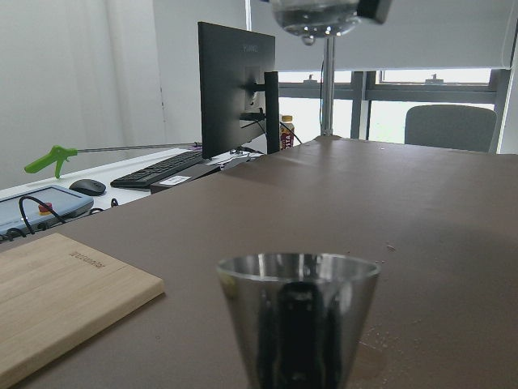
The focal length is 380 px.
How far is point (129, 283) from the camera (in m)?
0.43
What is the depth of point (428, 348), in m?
0.35
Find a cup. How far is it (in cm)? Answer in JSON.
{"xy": [299, 305], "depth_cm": 11.8}
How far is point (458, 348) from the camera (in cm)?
34.6
